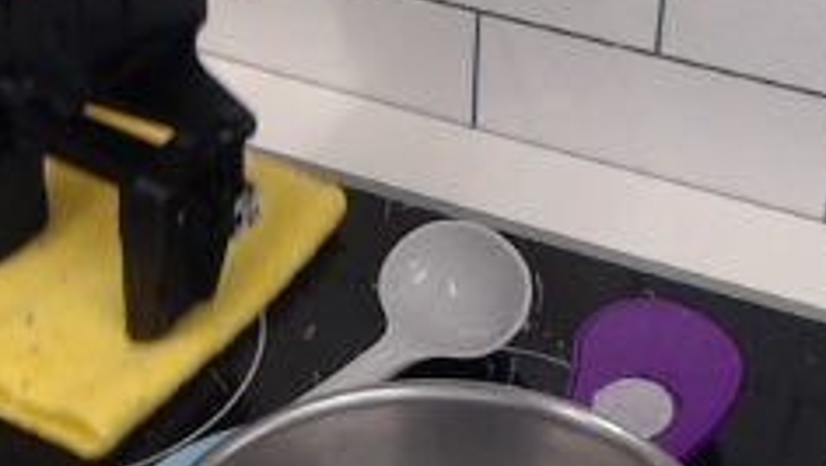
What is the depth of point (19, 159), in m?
0.529
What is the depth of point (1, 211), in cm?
53.1
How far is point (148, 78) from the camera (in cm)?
47.9
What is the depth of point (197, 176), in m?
0.478
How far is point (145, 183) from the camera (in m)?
0.474
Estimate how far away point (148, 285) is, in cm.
49.0
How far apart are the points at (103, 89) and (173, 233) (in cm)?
3.5
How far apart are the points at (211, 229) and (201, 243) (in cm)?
2.6
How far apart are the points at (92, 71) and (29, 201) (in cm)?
7.1
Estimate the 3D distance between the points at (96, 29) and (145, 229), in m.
0.045
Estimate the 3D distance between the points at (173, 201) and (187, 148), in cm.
1.3
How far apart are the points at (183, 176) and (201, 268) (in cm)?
3.9
